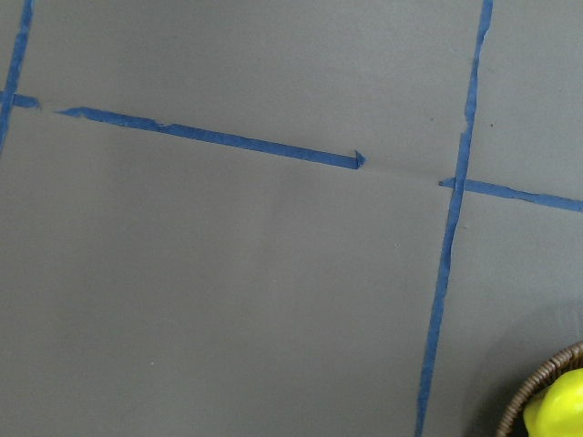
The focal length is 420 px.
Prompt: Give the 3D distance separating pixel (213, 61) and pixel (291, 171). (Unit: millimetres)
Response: The vector from pixel (213, 61) to pixel (291, 171) has a length of 117 millimetres.

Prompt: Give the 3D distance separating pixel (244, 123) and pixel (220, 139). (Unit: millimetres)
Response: The vector from pixel (244, 123) to pixel (220, 139) has a length of 25 millimetres.

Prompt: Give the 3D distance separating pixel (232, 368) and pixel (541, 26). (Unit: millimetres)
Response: The vector from pixel (232, 368) to pixel (541, 26) has a length of 412 millimetres.

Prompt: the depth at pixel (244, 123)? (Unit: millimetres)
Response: Along the camera's viewing axis, pixel (244, 123) is 365 millimetres out.

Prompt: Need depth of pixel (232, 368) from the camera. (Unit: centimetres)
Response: In camera coordinates, pixel (232, 368) has a depth of 35.5 centimetres.

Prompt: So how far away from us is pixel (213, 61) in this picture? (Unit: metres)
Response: The z-distance from the camera to pixel (213, 61) is 0.365 metres.

